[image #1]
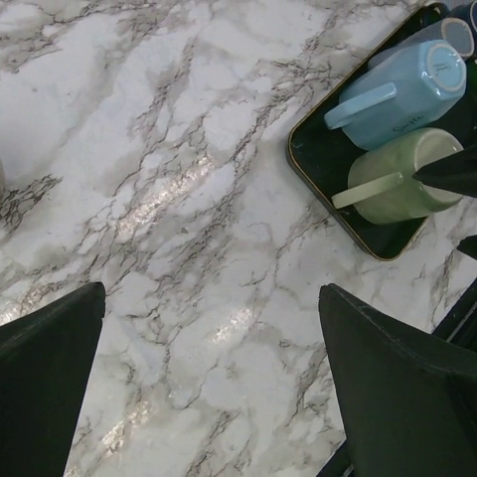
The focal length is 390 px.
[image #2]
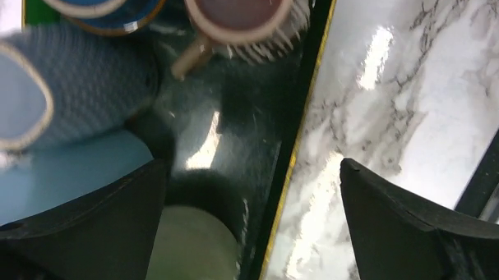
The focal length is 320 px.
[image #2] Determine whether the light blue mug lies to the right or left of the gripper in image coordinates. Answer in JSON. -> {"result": "left"}
